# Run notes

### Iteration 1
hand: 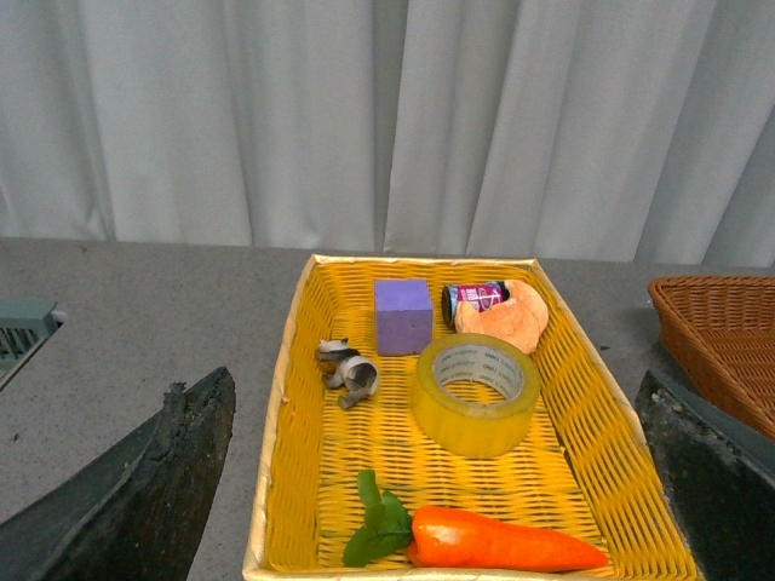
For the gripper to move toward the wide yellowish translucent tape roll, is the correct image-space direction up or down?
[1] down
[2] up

1

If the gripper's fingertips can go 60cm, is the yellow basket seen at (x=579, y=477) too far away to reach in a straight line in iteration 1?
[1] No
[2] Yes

1


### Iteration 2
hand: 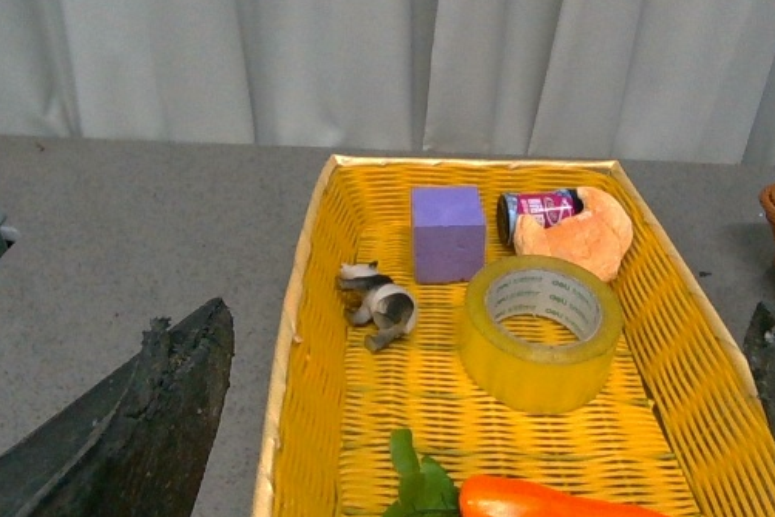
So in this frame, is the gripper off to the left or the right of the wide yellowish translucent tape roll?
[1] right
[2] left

2

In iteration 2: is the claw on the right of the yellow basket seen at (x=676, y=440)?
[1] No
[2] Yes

1

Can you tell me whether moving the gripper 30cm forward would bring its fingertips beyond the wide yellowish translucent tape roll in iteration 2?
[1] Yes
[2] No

1

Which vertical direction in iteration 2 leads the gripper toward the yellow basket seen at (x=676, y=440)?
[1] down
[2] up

1

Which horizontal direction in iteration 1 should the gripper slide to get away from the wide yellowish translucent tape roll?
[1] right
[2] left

2

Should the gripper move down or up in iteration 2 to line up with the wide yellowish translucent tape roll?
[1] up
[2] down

2

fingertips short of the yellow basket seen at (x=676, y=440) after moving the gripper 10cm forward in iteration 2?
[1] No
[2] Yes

2

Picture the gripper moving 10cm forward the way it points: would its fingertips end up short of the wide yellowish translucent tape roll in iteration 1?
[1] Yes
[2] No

1

